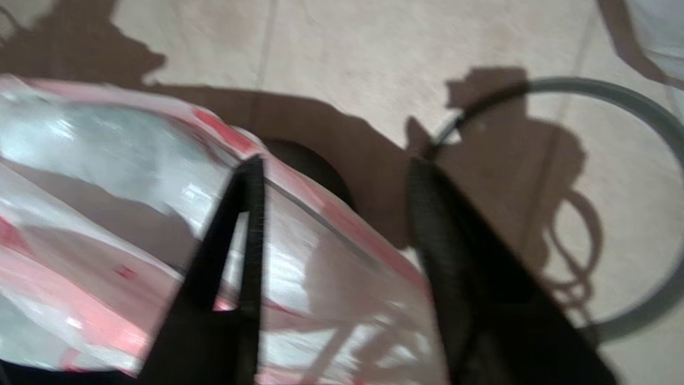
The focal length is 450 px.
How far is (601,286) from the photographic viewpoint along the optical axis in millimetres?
441

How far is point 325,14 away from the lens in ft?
1.51

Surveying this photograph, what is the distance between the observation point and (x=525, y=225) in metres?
0.45

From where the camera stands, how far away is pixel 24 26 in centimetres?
55.6

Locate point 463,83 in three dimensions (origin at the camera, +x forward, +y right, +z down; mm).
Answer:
(441, 115, -105)

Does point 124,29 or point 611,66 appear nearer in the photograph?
point 611,66

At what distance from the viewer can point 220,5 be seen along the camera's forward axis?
1.597 feet

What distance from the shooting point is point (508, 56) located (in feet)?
1.40

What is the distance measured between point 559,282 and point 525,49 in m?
0.22

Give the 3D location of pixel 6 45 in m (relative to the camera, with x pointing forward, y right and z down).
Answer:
(0.569, -0.458, -0.201)

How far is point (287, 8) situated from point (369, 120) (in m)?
0.15

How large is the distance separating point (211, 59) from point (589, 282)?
1.485 feet

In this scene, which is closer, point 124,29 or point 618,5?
point 618,5

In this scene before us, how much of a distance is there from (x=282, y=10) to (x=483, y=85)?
0.722 ft

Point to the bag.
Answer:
(67, 214)

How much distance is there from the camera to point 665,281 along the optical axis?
16.76 inches

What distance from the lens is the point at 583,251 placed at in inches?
17.32
